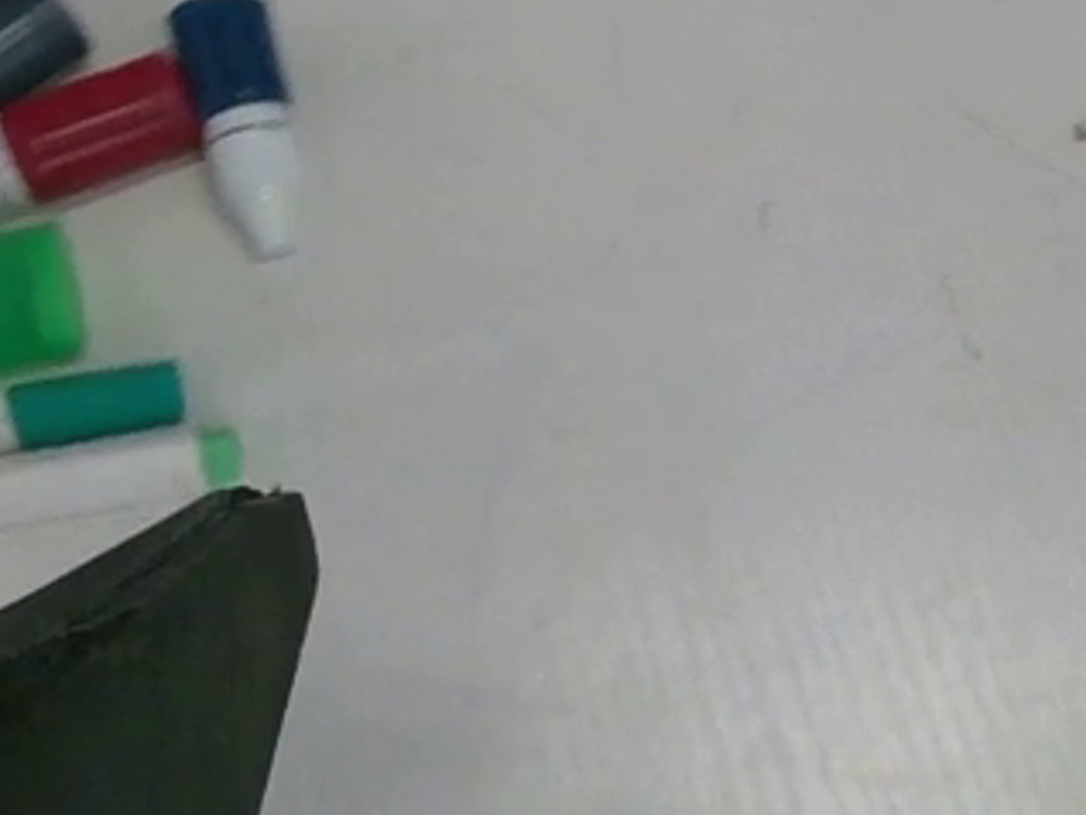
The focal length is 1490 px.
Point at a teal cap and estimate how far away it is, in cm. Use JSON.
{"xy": [77, 409], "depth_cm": 27.1}
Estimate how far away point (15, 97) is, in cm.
28.5
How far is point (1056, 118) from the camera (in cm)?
33.5
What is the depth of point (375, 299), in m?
0.296
